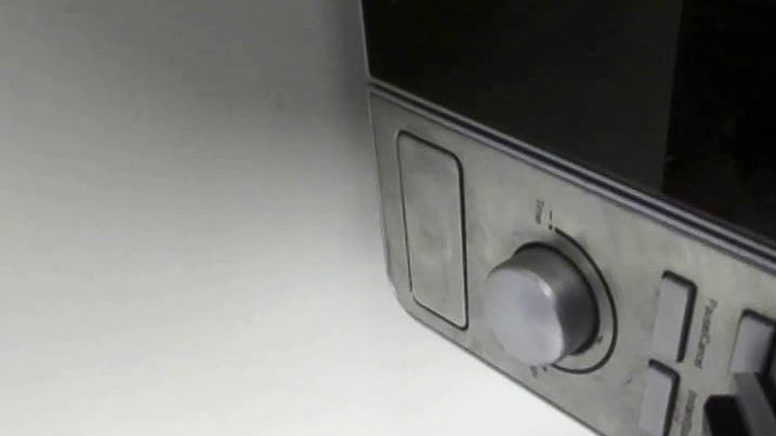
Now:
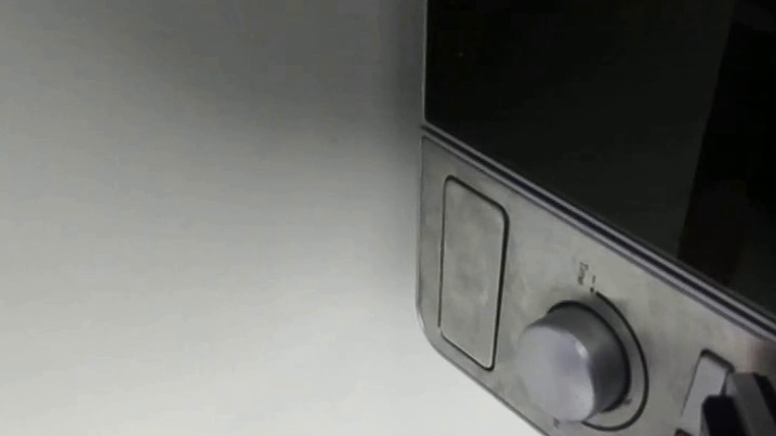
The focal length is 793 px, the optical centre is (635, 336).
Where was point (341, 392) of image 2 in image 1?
[320, 368]
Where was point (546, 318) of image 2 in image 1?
[507, 261]
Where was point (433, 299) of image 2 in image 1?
[401, 262]
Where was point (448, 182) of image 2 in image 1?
[400, 137]
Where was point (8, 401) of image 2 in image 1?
out of view
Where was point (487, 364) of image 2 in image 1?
[461, 323]
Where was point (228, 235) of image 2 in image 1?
[180, 208]
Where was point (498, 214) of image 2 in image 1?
[452, 163]
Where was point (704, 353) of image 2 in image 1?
[665, 275]
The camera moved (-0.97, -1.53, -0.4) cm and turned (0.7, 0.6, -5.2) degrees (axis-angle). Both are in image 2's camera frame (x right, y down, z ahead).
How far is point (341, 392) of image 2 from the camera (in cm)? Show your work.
Same point in image 1: (320, 368)
Lens distortion: small
Corrected for the turn = (320, 368) rotated by (-0.7, -0.6, 5.2) degrees = (308, 349)
Shift in y = 349 - 392 = -43 px
Pixels from centre = 349 - 336 = 13 px
Depth = (focal length * move down - pixels from centre * move ahead) / shift = (793 * (-1.53) - 13 * (-0.4)) / (-43) = (-1213.29 - (-5.2)) / (-43) = -1208.09 / (-43) = 28.1 cm
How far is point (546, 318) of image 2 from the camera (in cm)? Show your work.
Same point in image 1: (507, 261)
Lens distortion: small
Corrected for the turn = (507, 261) rotated by (-0.7, -0.6, 5.2) degrees = (506, 259)
Shift in y = 259 - 318 = -59 px
Pixels from centre = 259 - 336 = -77 px
Depth = (focal length * move down - pixels from centre * move ahead) / shift = (793 * (-1.53) - (-77) * (-0.4)) / (-59) = (-1213.29 - 30.8) / (-59) = -1244.09 / (-59) = 21.1 cm
